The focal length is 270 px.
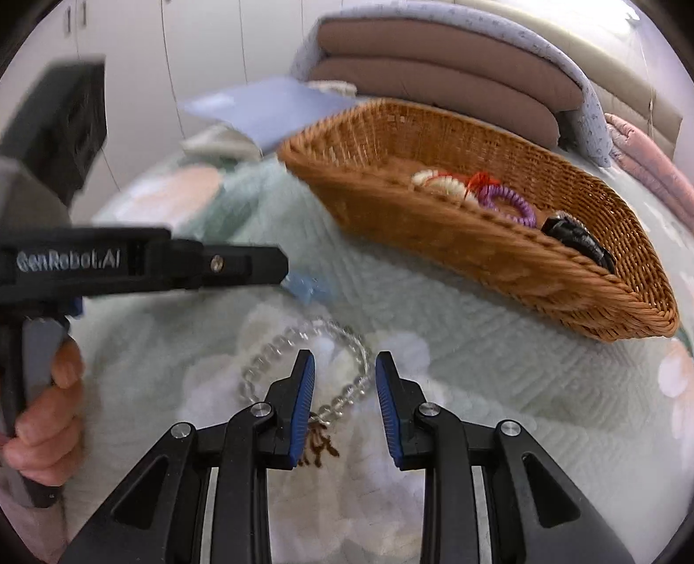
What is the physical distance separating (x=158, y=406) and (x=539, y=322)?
22.9 cm

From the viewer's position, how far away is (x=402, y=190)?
11.2cm

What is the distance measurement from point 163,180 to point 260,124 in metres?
0.14

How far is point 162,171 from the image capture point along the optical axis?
11.57 inches

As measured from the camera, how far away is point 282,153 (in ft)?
0.45

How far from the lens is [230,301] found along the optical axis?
0.492ft

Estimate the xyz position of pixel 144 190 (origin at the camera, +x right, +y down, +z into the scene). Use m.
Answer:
(-0.258, -0.119, 0.259)

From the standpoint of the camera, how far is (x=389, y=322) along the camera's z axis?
143 millimetres

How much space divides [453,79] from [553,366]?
0.58 meters

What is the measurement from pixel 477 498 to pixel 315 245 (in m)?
0.18

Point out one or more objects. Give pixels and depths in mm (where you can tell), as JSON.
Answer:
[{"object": "brown tassel", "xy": [320, 446], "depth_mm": 102}, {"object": "lilac cover", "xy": [267, 111], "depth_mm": 308}, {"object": "wicker basket", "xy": [501, 252]}, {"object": "clear bead bracelet", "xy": [325, 414]}, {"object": "light blue hair clip", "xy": [309, 285], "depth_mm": 157}]

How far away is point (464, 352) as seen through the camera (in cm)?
13.0

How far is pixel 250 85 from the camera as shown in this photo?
1.169ft

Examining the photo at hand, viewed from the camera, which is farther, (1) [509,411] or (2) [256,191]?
(2) [256,191]

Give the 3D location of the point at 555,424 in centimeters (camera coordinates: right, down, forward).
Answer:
(11.4, 7.6, 9.8)

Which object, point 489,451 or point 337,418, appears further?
point 337,418

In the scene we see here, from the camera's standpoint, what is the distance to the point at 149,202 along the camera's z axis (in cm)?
23.6

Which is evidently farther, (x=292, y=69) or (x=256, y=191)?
(x=292, y=69)
